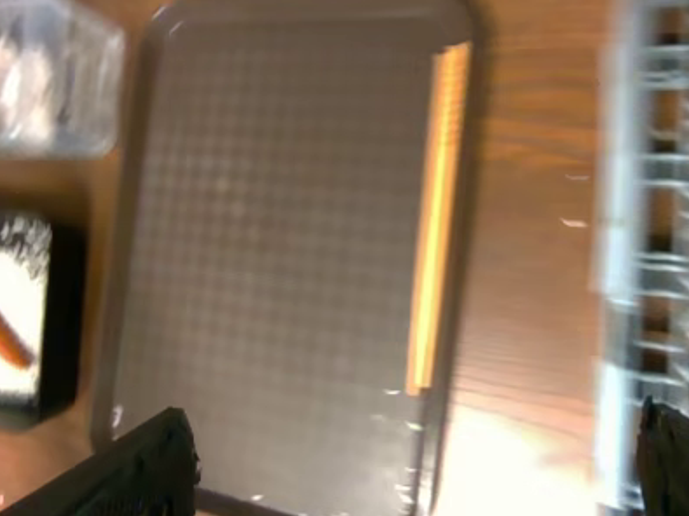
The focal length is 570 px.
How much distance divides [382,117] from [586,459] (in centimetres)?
27.2

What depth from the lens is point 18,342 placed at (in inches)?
21.61

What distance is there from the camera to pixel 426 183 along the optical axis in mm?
398

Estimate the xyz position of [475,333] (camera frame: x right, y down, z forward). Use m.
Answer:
(0.090, 0.052, 0.381)

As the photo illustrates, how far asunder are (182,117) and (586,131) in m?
0.33

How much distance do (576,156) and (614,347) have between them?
149 mm

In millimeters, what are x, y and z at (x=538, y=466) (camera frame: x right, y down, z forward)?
(127, 136, 360)

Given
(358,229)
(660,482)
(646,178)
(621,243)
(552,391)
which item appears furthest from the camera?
(358,229)

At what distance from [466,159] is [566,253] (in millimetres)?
94

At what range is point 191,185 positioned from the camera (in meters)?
0.48

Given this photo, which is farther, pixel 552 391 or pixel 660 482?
pixel 552 391

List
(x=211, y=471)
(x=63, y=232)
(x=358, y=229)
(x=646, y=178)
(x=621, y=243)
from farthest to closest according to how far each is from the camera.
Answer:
(x=63, y=232) → (x=211, y=471) → (x=358, y=229) → (x=646, y=178) → (x=621, y=243)

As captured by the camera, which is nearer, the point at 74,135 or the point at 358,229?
the point at 358,229

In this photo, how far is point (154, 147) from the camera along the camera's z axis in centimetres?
50.1

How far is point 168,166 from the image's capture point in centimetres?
49.4

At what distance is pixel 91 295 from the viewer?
20.67 inches

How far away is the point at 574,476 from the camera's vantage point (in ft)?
1.15

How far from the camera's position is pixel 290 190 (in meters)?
0.44

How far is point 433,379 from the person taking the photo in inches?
15.35

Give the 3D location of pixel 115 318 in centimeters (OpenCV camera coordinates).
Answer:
(-19.5, 5.1, 51.0)

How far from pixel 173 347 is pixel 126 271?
0.267ft

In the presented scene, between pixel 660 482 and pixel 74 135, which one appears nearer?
pixel 660 482

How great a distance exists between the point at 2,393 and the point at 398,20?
0.49 metres
